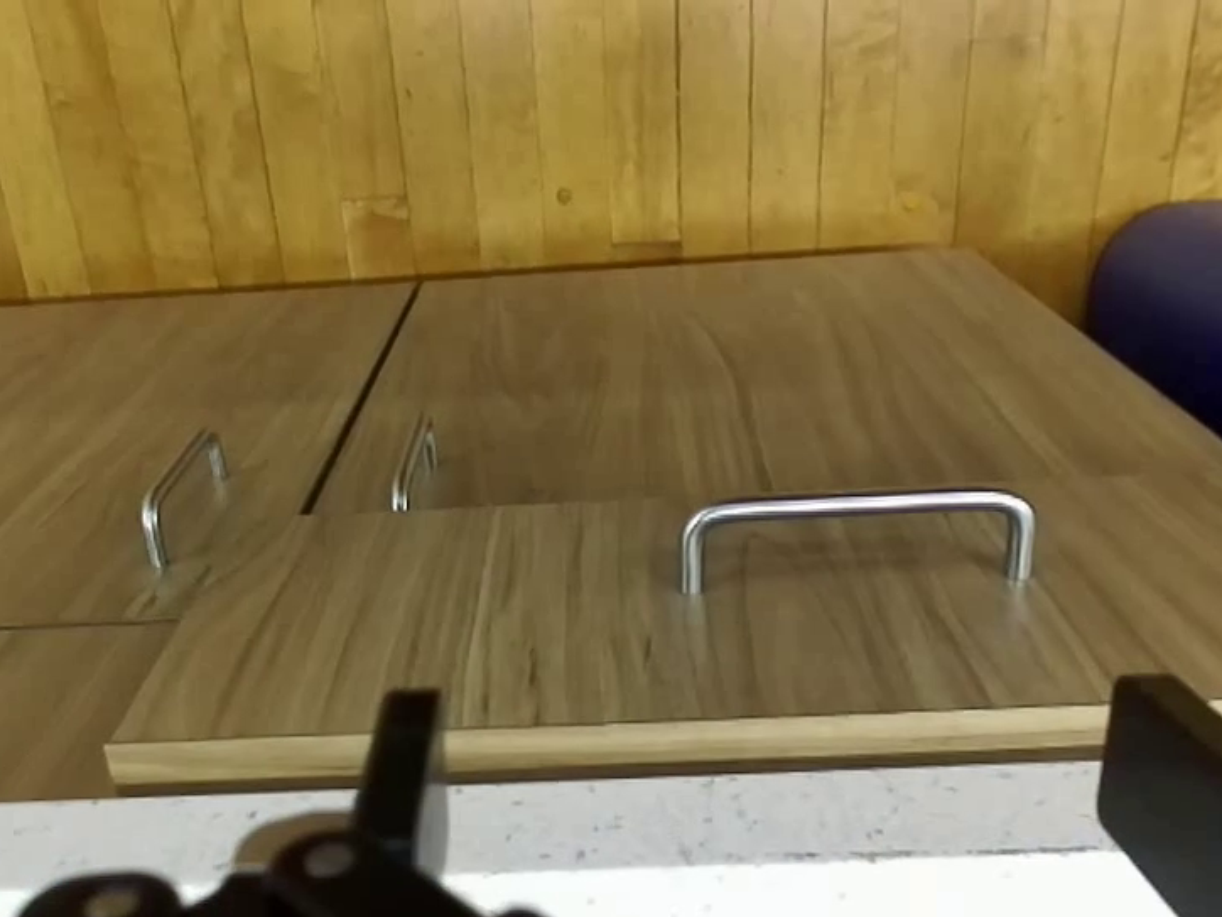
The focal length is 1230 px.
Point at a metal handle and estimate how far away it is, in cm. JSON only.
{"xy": [932, 500], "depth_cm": 37.4}
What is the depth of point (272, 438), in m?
0.676
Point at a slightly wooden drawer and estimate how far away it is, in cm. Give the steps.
Position in the image: (858, 368)
Edges: (367, 402), (1110, 357)
Apparent size = √((1110 − 367)² + (402 − 357)²) = 744 px
Actual size ≈ 43.1 cm
Depth = focal length × actual size ÷ apparent size = 1230 × 43.1 ÷ 744 = 71.3 cm
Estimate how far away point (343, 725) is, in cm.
34.1
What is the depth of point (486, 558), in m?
0.426
